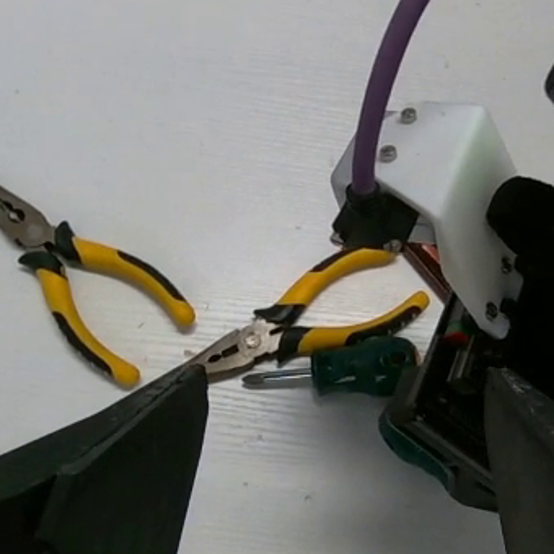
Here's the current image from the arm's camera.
From the lens, the green-handled screwdriver at pixel (x=369, y=367) is about 13.8 inches away.
From the lens, the yellow-handled pliers at pixel (x=49, y=245) is about 14.3 inches away.
From the lens, the black latch-like fitting at pixel (x=372, y=220) is about 8.1 inches away.
From the image, the width of the black latch-like fitting at pixel (x=372, y=220) is estimated at 1.0 inches.
